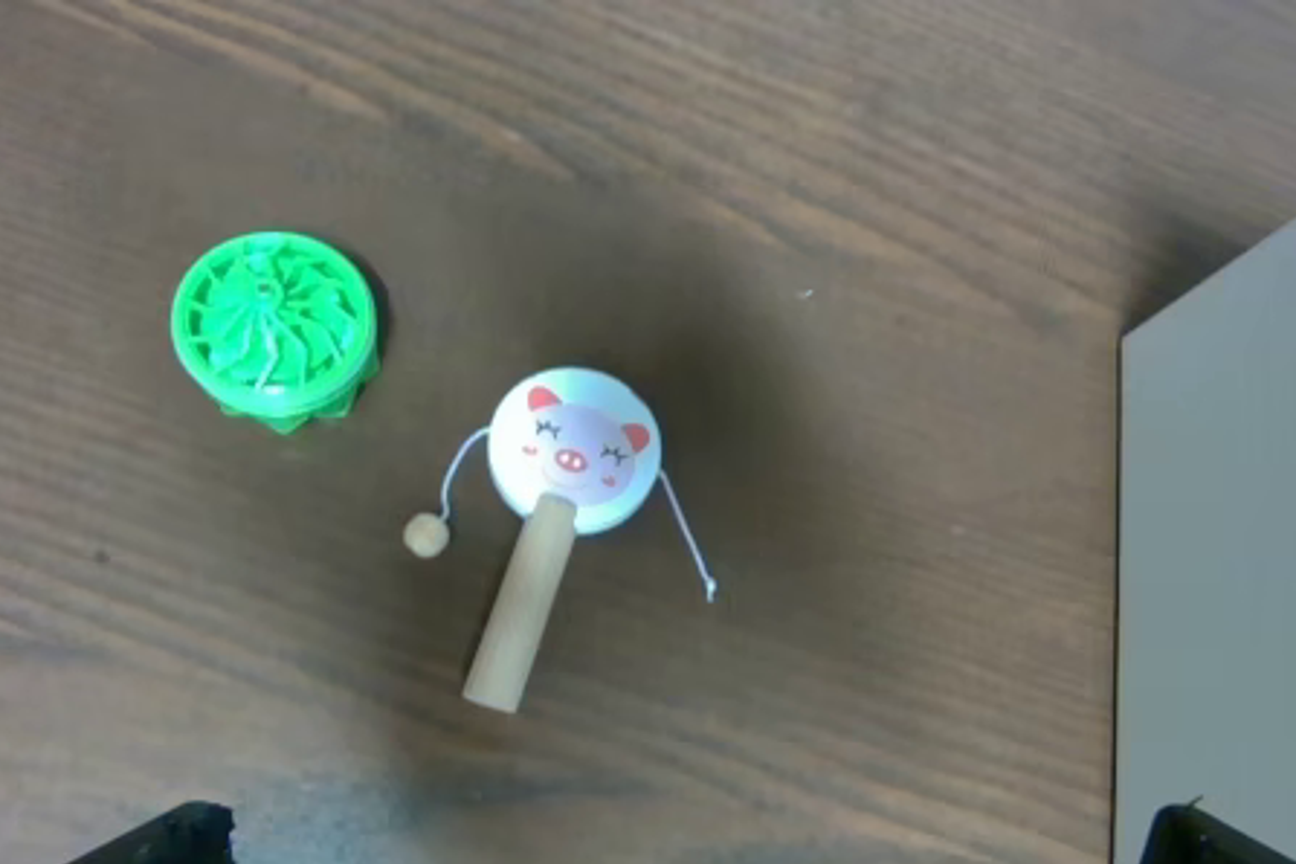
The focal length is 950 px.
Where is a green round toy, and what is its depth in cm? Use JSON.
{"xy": [271, 308], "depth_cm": 24.6}
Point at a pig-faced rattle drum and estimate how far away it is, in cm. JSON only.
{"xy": [572, 436], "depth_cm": 27.2}
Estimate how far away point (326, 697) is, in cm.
25.0
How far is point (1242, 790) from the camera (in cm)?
23.8
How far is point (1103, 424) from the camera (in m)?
0.325
